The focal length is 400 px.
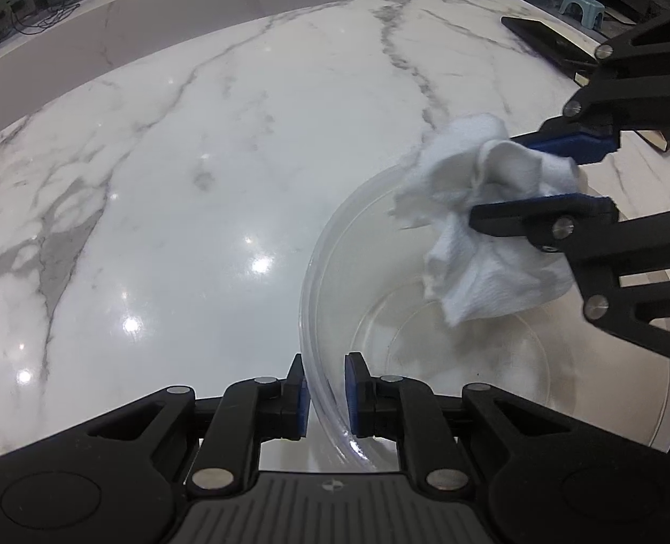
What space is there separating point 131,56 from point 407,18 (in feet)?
3.545

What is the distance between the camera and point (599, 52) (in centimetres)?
10.2

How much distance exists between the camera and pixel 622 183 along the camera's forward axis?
0.889ft

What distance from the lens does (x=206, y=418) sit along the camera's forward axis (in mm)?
95

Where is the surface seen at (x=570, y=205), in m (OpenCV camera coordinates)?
(0.071, -0.020, 0.104)

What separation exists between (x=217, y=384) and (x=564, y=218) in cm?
16.9

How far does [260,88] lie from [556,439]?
0.352 metres

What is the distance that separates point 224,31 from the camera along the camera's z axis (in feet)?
1.370

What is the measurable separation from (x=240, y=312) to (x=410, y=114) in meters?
0.214

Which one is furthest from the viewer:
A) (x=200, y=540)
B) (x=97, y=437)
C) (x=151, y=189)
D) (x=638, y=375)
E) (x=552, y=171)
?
(x=151, y=189)

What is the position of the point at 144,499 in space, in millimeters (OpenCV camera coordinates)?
(-29, 35, 49)

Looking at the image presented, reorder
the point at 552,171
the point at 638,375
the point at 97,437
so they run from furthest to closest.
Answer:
1. the point at 638,375
2. the point at 552,171
3. the point at 97,437

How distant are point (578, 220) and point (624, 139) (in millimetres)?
323

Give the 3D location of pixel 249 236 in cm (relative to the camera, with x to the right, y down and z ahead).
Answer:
(-5.2, -2.2, 24.0)

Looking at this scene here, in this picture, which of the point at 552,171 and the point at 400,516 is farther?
the point at 552,171

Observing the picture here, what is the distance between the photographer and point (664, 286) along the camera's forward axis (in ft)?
0.237

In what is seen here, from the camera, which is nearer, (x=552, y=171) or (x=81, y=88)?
(x=552, y=171)

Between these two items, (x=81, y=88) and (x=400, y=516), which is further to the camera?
(x=81, y=88)

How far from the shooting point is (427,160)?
132mm

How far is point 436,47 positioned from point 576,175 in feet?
1.132

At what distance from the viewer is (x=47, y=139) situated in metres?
0.313

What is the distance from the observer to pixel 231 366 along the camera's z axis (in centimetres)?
19.5

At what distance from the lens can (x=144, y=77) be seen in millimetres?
362
